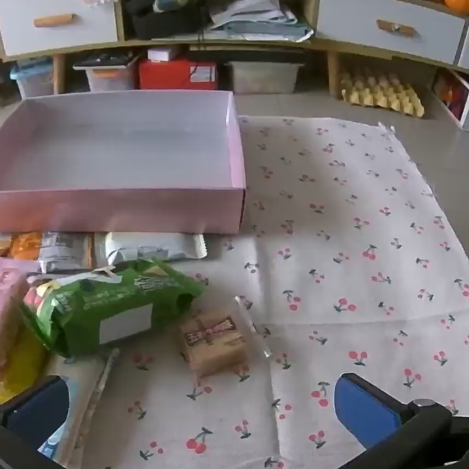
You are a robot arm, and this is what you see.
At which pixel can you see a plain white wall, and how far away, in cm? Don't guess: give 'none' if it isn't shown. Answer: none
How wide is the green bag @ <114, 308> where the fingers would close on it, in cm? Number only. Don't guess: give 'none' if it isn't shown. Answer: 5
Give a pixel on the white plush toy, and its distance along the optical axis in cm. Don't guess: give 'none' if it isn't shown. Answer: none
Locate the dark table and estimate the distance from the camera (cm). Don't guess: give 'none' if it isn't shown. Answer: none
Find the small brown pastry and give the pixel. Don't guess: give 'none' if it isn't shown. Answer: <216, 341>
